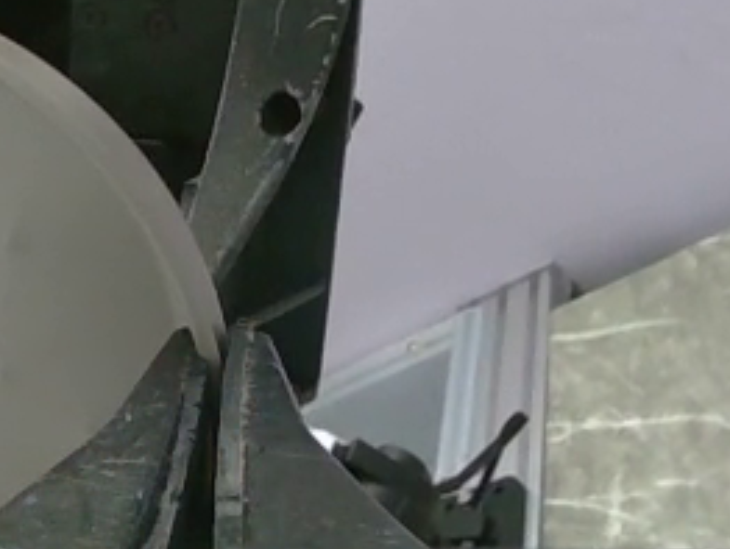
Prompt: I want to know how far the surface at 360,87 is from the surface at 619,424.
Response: Around 29 centimetres.

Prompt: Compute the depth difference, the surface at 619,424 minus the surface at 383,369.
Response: Around -22 centimetres.

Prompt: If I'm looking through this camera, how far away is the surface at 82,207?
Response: Around 14 centimetres.

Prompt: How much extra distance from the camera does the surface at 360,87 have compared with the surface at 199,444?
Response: Around 67 centimetres.

